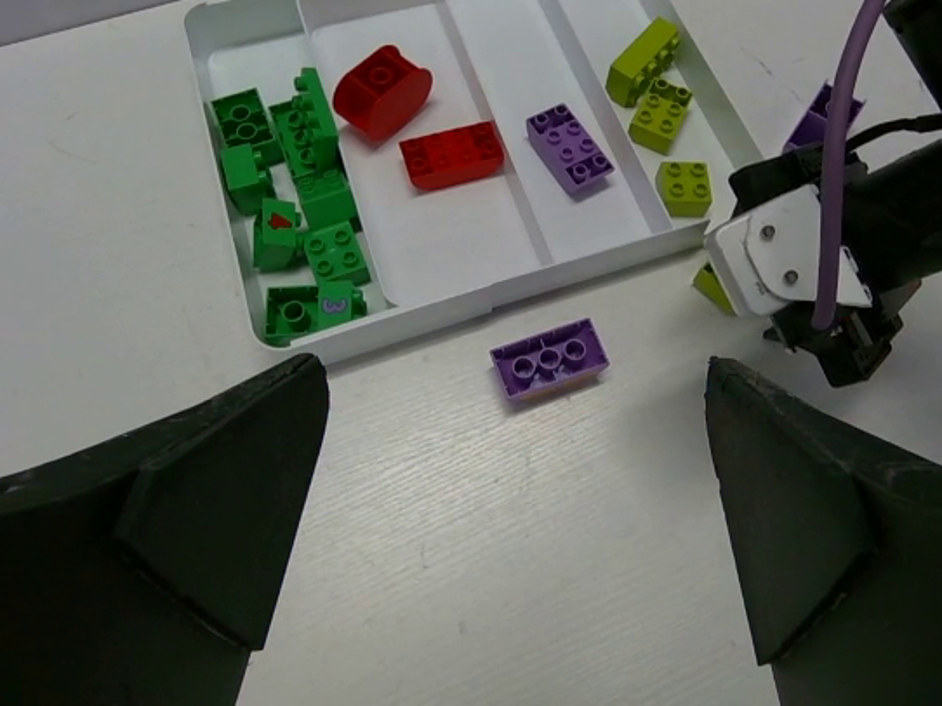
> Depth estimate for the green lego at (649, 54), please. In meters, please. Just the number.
0.486
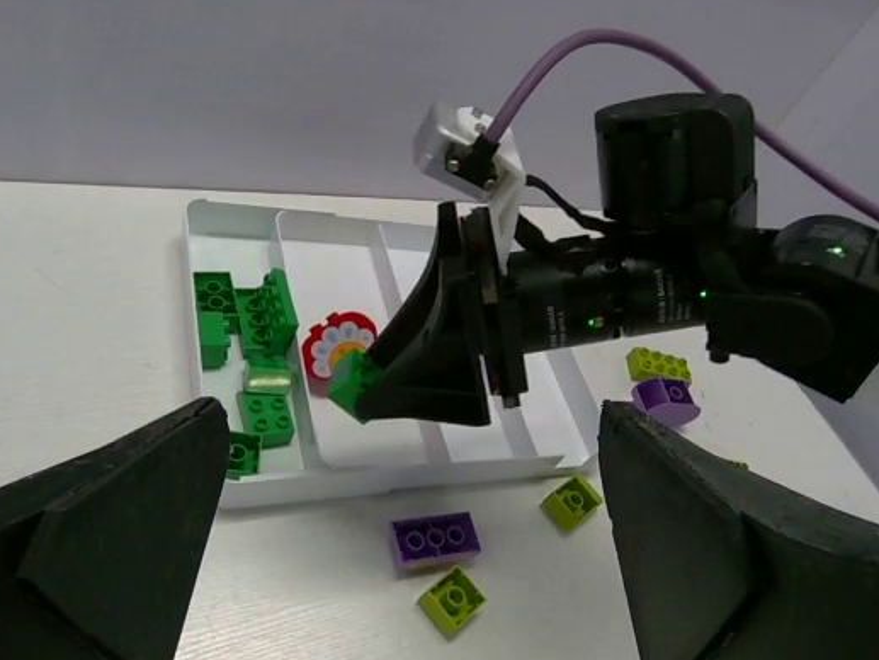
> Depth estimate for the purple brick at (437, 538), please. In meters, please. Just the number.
0.482
